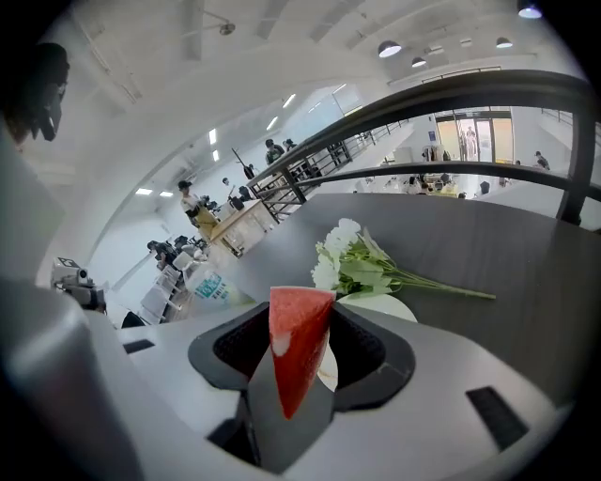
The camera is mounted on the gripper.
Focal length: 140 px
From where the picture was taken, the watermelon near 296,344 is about 7 cm away.
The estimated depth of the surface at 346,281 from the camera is 22 cm.
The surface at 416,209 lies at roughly 29 cm from the camera.
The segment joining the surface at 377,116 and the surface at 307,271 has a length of 49 cm.
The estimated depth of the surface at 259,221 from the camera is 301 cm.
